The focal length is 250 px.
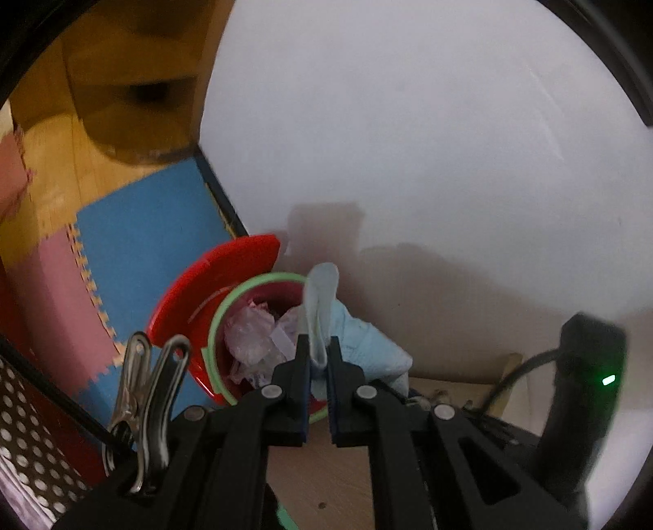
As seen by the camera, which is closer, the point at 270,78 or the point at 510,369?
the point at 510,369

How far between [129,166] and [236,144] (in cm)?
52.6

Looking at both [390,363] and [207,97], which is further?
[207,97]

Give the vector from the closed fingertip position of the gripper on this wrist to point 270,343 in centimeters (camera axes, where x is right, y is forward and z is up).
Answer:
(-8.1, 29.7, -8.2)

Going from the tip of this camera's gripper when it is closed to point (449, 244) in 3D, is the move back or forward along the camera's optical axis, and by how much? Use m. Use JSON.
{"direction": "forward", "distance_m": 0.155}

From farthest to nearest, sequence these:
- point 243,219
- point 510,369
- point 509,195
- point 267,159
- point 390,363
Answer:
1. point 243,219
2. point 267,159
3. point 510,369
4. point 509,195
5. point 390,363

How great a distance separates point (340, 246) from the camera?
17.95 inches

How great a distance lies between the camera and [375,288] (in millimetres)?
440

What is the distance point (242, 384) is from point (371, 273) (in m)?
0.306

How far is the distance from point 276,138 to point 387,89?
257mm

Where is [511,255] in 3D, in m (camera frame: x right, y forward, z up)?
(0.223, 0.222, 0.025)

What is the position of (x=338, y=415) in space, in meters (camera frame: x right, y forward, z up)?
(0.007, 0.074, -0.046)

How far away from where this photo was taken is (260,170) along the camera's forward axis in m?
0.521

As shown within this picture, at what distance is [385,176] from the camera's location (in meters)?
0.305

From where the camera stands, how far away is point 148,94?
614 mm

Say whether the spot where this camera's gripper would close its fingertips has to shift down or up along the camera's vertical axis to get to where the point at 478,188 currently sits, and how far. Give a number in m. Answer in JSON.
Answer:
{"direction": "up", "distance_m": 0.132}

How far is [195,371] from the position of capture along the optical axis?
507 millimetres

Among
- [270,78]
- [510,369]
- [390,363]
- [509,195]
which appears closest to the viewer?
[390,363]

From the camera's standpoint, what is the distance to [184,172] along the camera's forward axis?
780mm

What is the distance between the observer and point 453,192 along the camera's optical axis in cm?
24.5

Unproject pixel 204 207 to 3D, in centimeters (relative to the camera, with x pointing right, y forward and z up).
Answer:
(-40.2, 80.9, 25.3)

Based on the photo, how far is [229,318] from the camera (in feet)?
1.389

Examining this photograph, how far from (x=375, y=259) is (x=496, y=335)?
0.230 meters

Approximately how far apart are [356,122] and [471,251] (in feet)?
0.736

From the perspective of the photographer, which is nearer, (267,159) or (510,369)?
(510,369)

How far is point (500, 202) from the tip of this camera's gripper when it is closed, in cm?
23.9

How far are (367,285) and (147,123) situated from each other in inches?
36.42
